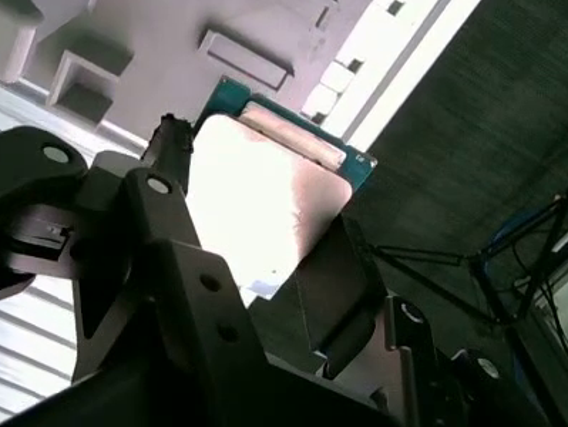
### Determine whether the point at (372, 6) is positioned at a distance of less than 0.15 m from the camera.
Nope.

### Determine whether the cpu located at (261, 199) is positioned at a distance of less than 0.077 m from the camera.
Nope.

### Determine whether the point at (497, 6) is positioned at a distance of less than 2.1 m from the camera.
Yep.

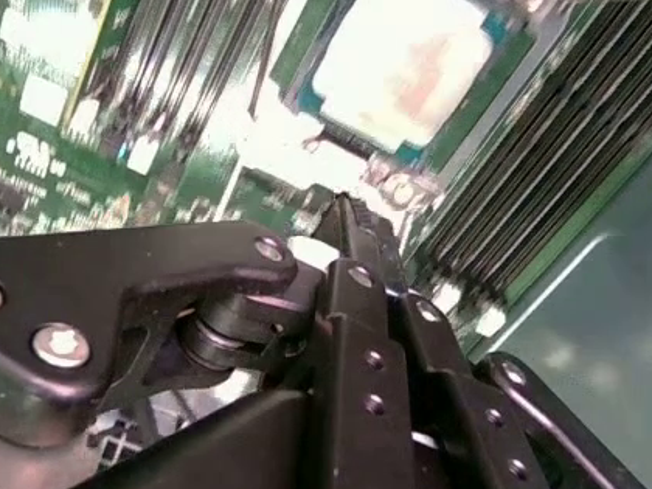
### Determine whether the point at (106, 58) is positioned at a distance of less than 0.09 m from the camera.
Nope.

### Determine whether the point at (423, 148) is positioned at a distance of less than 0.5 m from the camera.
Yep.

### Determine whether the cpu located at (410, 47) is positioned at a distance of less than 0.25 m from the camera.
Yep.

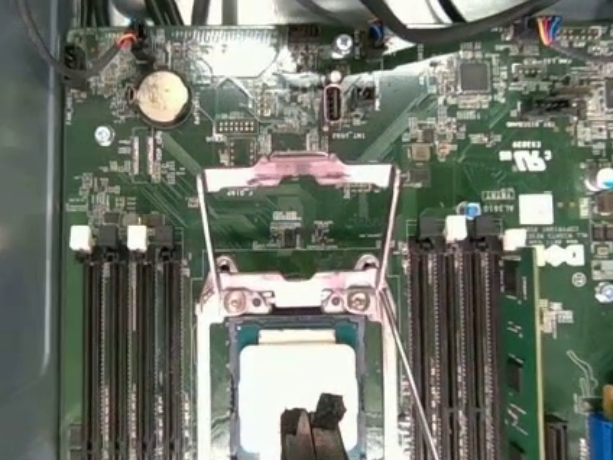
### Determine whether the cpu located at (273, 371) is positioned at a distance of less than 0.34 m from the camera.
Yep.

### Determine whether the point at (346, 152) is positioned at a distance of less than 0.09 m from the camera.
Nope.

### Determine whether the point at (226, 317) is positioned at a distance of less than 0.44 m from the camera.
Yep.

